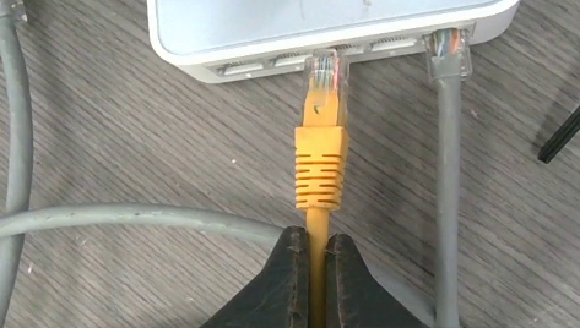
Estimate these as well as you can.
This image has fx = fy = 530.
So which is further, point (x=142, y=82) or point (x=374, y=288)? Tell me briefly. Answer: Point (x=142, y=82) is more distant.
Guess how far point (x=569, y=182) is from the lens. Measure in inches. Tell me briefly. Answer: The camera is 6.0 in from point (x=569, y=182).
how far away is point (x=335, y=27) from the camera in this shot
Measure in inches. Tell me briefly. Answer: 5.5 in or so.
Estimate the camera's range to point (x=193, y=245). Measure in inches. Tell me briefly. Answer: Roughly 7.1 in.
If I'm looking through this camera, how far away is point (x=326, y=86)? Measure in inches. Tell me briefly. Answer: Maybe 5.6 in.
